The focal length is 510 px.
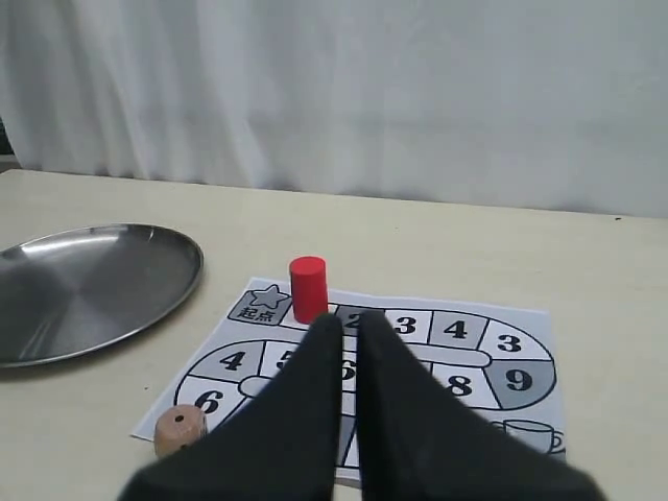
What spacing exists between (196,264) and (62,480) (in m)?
0.260

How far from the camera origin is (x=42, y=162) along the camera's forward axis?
0.891 meters

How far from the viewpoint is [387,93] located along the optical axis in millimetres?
669

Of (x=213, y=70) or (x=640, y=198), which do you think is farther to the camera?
(x=213, y=70)

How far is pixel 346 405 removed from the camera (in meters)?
0.387

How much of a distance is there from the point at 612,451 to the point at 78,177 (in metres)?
0.831

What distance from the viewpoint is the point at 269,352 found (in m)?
0.447

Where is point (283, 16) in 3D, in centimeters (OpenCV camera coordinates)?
(-6.3, -27.3, 65.9)

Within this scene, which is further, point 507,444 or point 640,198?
point 640,198

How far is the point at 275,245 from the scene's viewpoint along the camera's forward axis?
62.0 centimetres

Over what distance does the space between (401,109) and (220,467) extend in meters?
0.652

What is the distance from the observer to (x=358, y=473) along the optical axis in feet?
1.094

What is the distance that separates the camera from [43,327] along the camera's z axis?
1.606 ft

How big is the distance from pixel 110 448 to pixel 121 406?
40 mm

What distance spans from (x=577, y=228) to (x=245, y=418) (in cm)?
63.8

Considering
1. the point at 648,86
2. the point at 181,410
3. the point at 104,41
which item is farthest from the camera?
the point at 104,41

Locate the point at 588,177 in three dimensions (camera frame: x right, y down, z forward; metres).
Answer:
(0.319, -0.066, 0.649)

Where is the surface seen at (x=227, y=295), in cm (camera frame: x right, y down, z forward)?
(-10.8, 6.7, 52.8)

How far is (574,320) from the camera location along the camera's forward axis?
1.542 ft

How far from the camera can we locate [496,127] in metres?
0.651

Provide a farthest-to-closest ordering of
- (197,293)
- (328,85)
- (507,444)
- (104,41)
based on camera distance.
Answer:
(104,41)
(328,85)
(197,293)
(507,444)

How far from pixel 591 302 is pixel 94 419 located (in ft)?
1.453

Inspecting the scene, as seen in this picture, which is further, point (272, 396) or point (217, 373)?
point (217, 373)
